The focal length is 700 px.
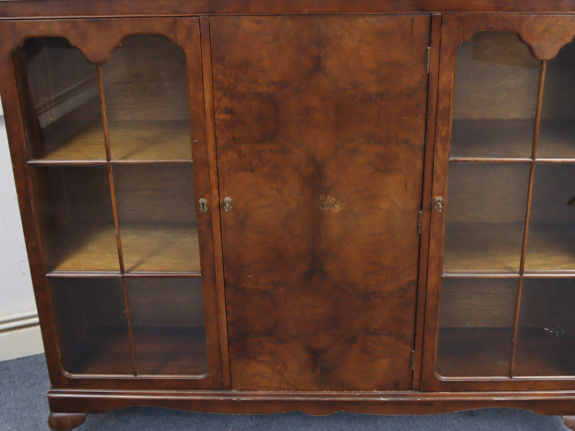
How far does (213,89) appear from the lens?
1369 mm

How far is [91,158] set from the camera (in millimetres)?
1460

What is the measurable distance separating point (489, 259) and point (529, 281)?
0.36ft

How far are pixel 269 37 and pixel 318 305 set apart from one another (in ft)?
1.94

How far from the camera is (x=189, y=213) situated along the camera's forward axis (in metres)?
1.53

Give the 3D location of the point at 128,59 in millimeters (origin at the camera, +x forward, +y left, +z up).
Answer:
(1395, 315, 310)

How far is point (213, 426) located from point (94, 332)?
1.29 feet

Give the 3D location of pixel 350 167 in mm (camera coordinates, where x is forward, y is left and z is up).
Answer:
(1420, -127, 97)

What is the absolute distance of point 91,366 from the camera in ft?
5.50

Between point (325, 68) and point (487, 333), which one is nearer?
point (325, 68)

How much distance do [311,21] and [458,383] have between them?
88 centimetres

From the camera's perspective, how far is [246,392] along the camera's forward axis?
1649 millimetres

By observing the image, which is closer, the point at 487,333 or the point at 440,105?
the point at 440,105

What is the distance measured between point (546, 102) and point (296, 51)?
52 centimetres

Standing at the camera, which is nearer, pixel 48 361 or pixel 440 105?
pixel 440 105

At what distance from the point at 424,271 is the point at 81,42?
2.76 feet

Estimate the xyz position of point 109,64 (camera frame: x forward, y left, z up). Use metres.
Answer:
(1.40, 0.35, 0.30)

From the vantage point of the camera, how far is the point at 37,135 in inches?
57.4

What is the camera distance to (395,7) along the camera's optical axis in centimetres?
129

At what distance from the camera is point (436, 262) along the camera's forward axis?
150 cm

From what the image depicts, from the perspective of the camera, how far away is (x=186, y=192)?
1498 mm
